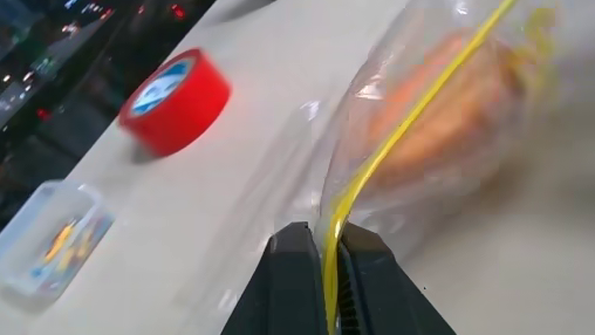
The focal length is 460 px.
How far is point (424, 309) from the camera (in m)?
0.069
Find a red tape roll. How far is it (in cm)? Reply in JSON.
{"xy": [176, 104], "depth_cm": 41.6}
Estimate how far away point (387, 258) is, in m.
0.078
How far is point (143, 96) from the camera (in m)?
0.465
